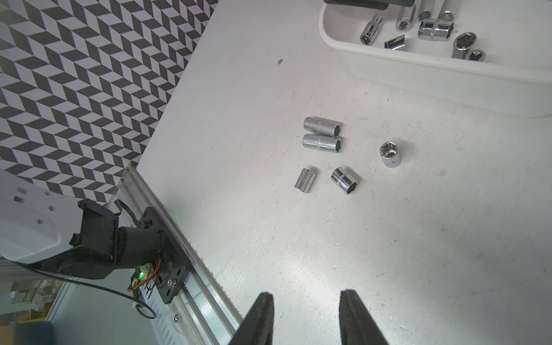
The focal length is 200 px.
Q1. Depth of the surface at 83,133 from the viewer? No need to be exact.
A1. about 49 cm

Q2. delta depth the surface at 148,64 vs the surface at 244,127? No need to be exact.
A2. about 18 cm

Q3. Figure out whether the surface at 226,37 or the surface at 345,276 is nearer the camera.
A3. the surface at 345,276

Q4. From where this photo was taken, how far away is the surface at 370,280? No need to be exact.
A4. about 18 cm

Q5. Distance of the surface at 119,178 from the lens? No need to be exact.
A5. about 56 cm

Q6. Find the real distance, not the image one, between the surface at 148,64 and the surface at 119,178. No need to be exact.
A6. about 28 cm

